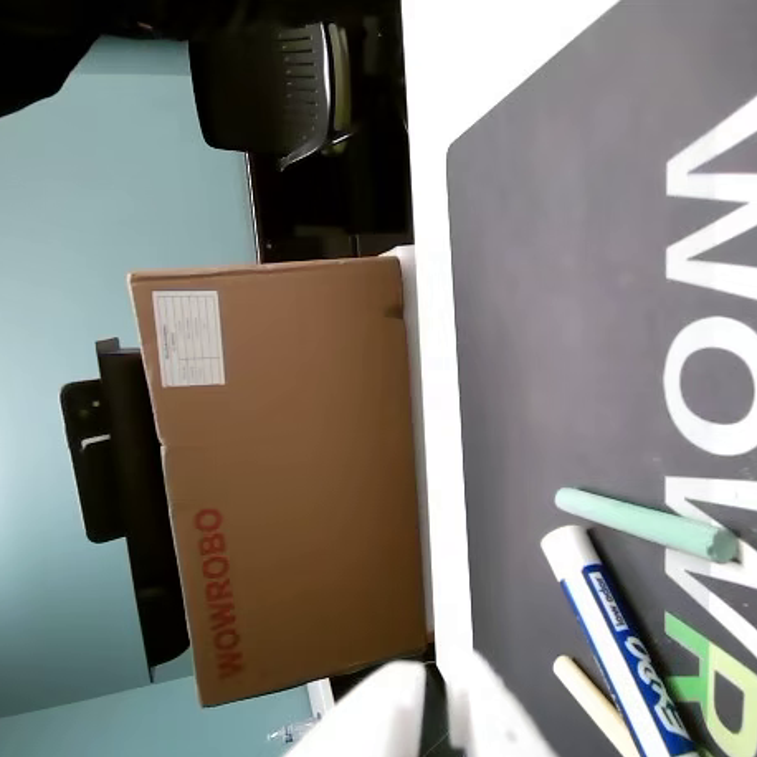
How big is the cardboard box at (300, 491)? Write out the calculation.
Physical size ≈ 40.2 cm
Edge pixels: (263, 267), (331, 673)
Size in the image = √((331 - 263)² + (673 - 267)²) = 412 px
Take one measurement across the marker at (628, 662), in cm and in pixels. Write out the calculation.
Physical size ≈ 1.6 cm
Edge pixels: (604, 675), (647, 654)
Size in the image = √((647 - 604)² + (675 - 654)²) = 48 px
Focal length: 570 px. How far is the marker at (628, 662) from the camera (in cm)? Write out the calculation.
Distance = focal length · physical size / size in the image = 570 · 1.6 / 48 = 19.0 cm
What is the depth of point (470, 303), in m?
0.321
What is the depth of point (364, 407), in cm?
53.3
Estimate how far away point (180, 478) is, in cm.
50.4
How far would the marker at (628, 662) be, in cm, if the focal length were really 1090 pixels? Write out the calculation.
Distance = focal length · physical size / size in the image = 1090 · 1.6 / 48 = 36.3 cm
